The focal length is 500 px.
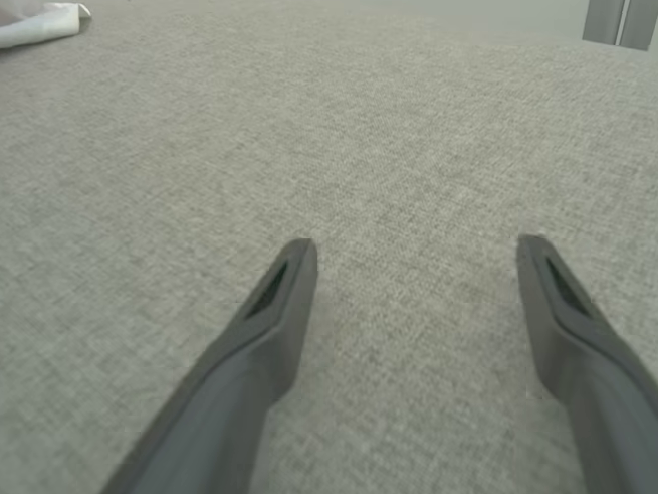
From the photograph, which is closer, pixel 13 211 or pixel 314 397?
pixel 314 397

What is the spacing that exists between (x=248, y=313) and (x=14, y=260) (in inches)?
3.31

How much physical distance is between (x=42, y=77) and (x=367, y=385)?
22.1 centimetres

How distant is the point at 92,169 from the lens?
6.63 inches

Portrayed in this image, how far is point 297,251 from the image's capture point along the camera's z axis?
106mm

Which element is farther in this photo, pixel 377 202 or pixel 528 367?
pixel 377 202

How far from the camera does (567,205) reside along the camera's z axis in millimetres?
124

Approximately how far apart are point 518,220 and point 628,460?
7.2cm

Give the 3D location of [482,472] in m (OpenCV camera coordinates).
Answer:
(0.026, 0.037, 0.083)

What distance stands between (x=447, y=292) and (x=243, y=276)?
4.8 cm

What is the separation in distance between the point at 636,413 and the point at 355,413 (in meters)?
0.048

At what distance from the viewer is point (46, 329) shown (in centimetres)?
12.1

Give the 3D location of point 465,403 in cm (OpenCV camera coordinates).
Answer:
(2.5, 2.9, 9.1)

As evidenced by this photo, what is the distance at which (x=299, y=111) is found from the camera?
0.183m

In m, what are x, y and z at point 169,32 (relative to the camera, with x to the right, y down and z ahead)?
(-0.085, -0.115, 0.272)

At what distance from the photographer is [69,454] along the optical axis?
0.324 feet

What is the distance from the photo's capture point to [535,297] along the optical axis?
89 mm

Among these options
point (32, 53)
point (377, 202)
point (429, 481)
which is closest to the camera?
point (429, 481)

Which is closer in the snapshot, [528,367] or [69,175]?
[528,367]

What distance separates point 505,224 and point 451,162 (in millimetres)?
32

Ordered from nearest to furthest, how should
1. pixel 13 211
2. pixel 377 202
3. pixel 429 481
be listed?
pixel 429 481 < pixel 377 202 < pixel 13 211

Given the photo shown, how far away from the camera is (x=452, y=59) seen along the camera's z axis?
0.688 feet

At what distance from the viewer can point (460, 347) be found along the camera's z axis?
0.326 feet
